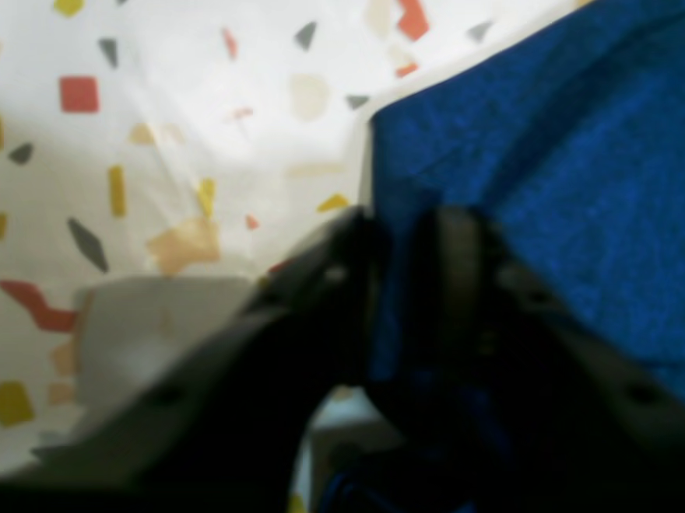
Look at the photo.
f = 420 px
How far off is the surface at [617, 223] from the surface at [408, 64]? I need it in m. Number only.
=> 0.077
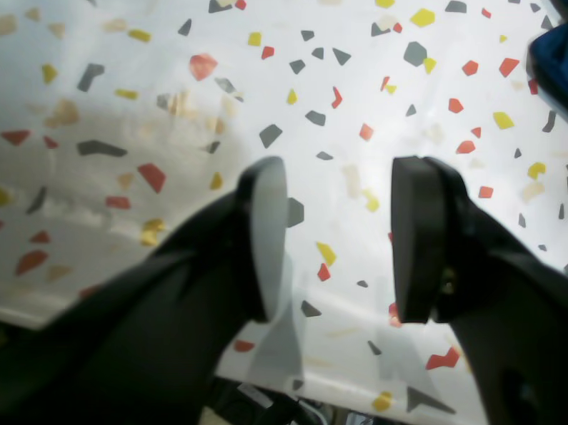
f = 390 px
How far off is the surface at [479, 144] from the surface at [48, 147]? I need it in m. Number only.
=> 0.211
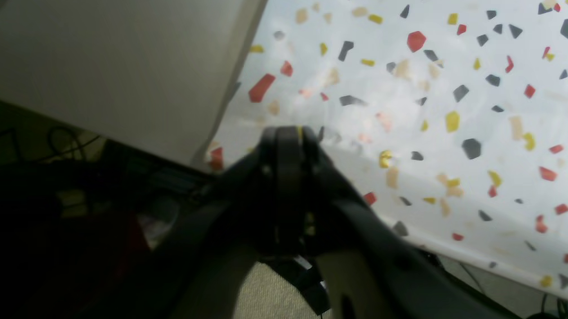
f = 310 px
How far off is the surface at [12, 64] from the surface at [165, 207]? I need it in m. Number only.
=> 0.768
